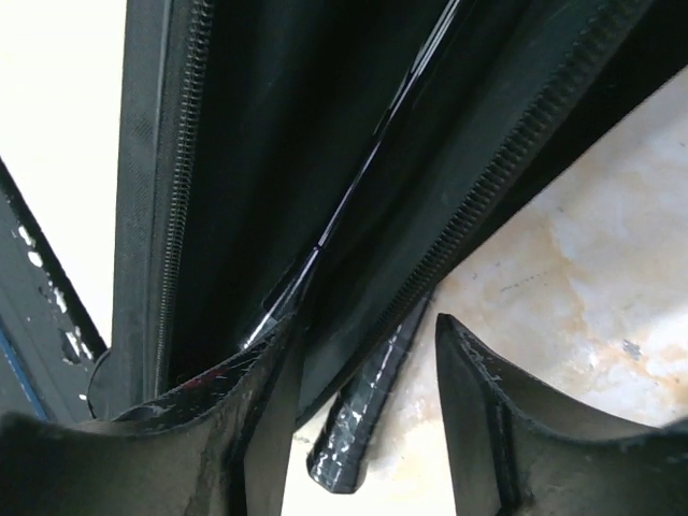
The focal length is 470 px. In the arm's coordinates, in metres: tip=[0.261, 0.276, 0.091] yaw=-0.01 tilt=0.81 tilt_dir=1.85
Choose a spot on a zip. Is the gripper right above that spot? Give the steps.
Zip: pixel (184, 139)
Where the gripper would land: (419, 289)
Gap right in the picture: about -0.025 m
Gap up in the picture: about 0.051 m
Picture right, in the arm's axes = (cos(yaw), sin(yaw)) = (cos(-0.01), sin(-0.01)) = (1.000, -0.010)
Picture up, in the arm's axes = (-sin(yaw), cos(yaw)) = (0.010, 1.000)
Move = gap right * picture right + gap up * picture up = -0.025 * (1.000, -0.010) + 0.051 * (0.010, 1.000) = (-0.024, 0.051) m
New position = tip + move = (0.261, 0.276) + (-0.024, 0.051) = (0.237, 0.327) m
Length of the move = sqrt((-0.024)^2 + 0.051^2) = 0.056 m
Lined up (within 0.02 m)? 0.056 >= 0.02, so no
